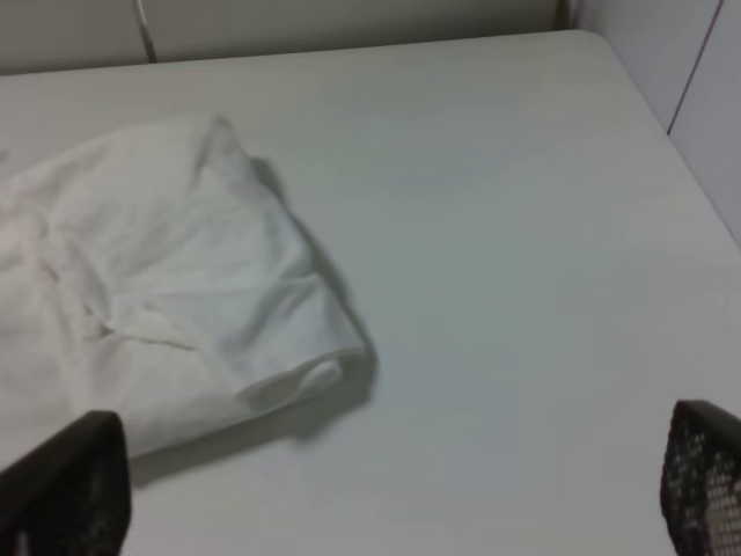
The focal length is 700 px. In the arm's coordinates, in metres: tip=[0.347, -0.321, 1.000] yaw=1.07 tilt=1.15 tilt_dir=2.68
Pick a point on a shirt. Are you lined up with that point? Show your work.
Shirt: pixel (152, 314)
Where the gripper would land if it went straight down: below the picture
Offset right in the picture ≈ -0.149 m
Offset up in the picture ≈ 0.232 m
Picture right, in the arm's axes = (cos(yaw), sin(yaw)) = (cos(1.07), sin(1.07)) = (0.480, 0.877)
Picture up, in the arm's axes = (-sin(yaw), cos(yaw)) = (-0.877, 0.480)
Move = offset right × picture right + offset up × picture up = -0.149 × (0.480, 0.877) + 0.232 × (-0.877, 0.480) = (-0.275, -0.019) m
Target = tip + move = (0.347, -0.321) + (-0.275, -0.019) = (0.072, -0.340) m
Distance to move = √((-0.275)² + (-0.019)²) = 0.276 m
Lined up (within 0.02 m)? 0.276 ≥ 0.02, so no
